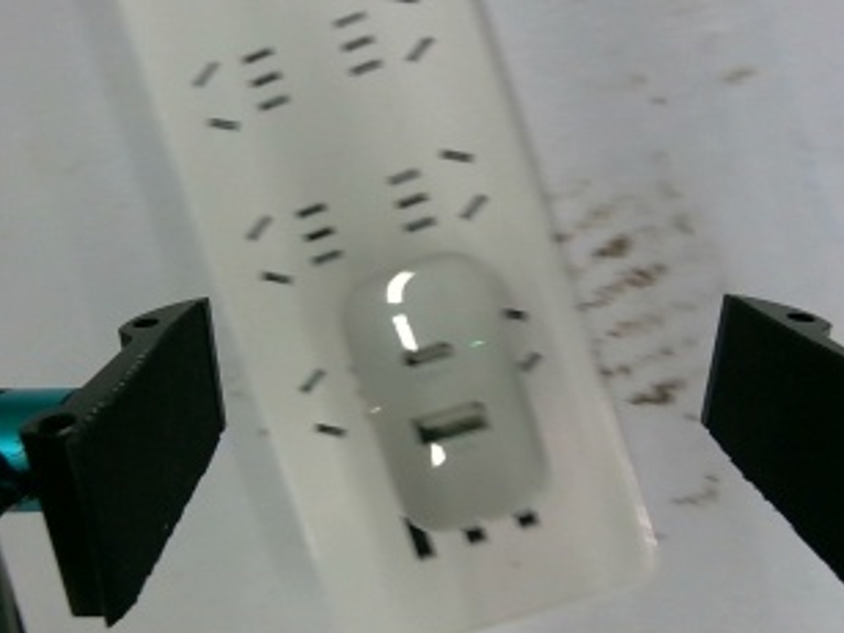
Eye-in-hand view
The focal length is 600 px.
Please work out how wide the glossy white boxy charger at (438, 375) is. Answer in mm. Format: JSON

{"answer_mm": 39}

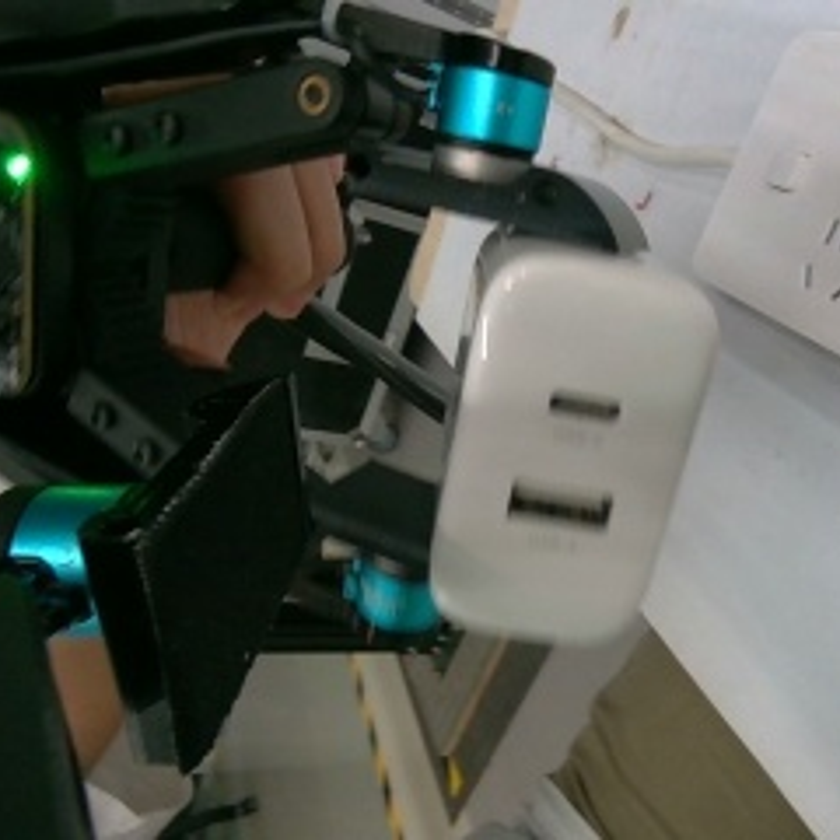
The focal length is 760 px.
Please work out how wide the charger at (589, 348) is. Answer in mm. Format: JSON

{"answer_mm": 32}

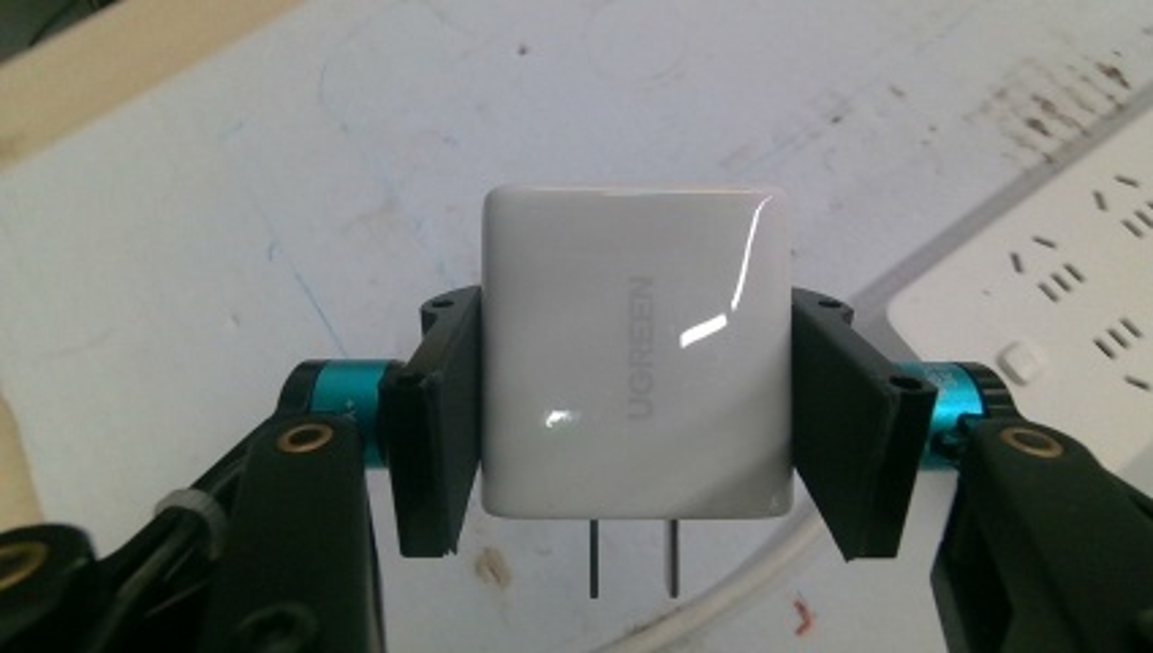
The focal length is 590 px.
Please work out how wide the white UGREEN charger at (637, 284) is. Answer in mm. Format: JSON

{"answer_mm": 49}

